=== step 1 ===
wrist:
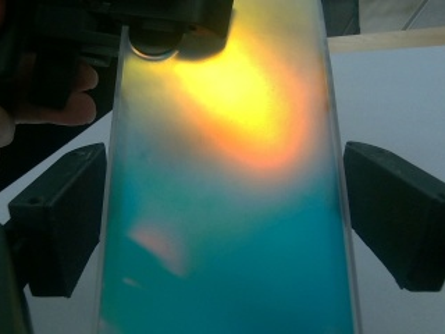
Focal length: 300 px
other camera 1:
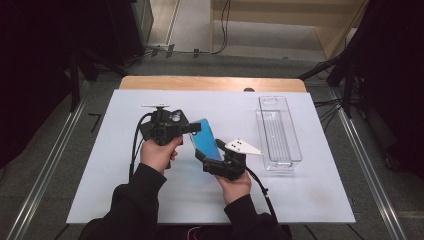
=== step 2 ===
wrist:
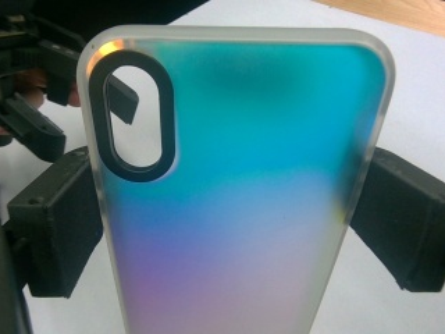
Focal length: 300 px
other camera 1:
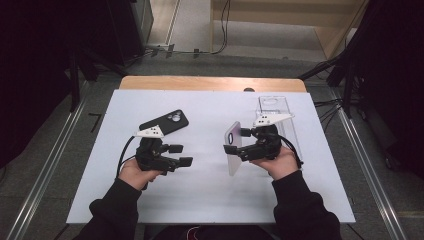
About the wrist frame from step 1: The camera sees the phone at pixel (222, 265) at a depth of 7.6 cm.
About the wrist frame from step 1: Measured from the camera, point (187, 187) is 8.2 cm away.
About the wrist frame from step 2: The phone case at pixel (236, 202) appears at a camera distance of 8.2 cm.
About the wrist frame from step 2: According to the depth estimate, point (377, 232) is 8.5 cm from the camera.
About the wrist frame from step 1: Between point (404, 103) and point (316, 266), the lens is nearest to point (316, 266).
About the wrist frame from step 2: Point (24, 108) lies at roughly 15.6 cm from the camera.
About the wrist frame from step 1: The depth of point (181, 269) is 7.5 cm.
